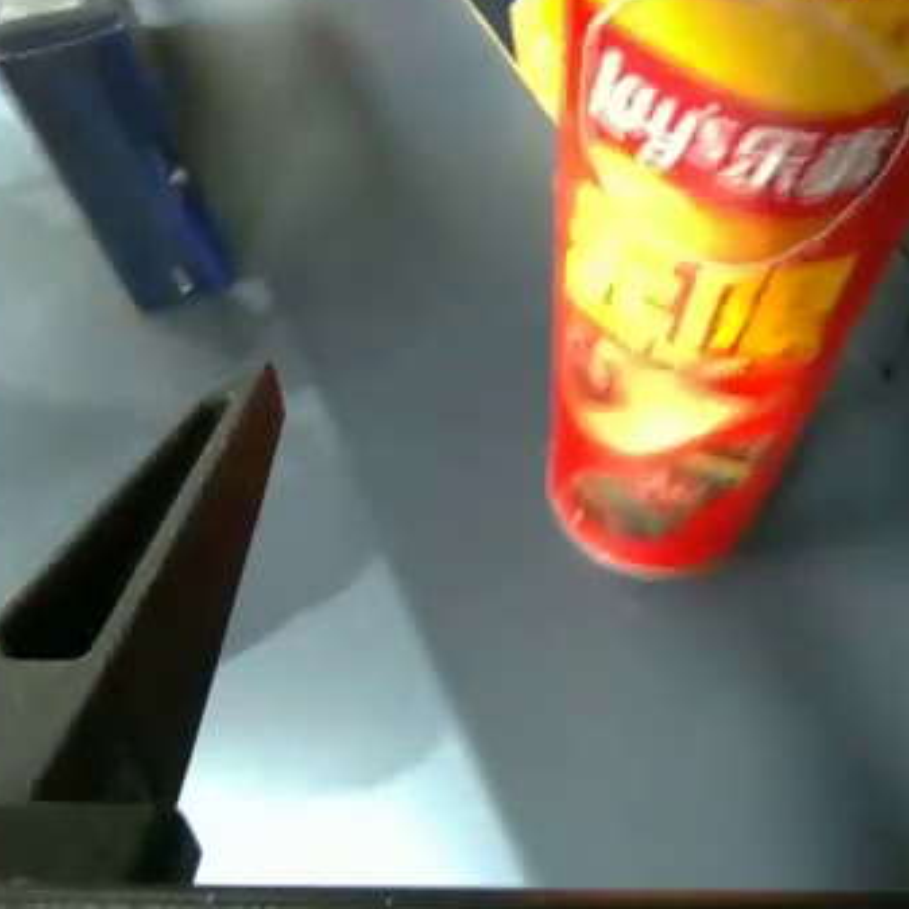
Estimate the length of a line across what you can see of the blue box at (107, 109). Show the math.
Physical size ≈ 3.4 cm
Edges: (39, 137), (159, 89)
Size in pixels = √((159 − 39)² + (137 − 89)²) = 129 px
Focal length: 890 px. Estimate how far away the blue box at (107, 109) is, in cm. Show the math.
Distance from the camera = focal length × physical size ÷ size in pixels = 890 × 3.4 ÷ 129 = 23.5 cm
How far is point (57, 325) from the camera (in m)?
0.318
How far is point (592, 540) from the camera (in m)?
0.264
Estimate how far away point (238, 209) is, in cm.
35.1
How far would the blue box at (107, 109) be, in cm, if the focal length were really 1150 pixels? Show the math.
Distance from the camera = focal length × physical size ÷ size in pixels = 1150 × 3.4 ÷ 129 = 30.3 cm
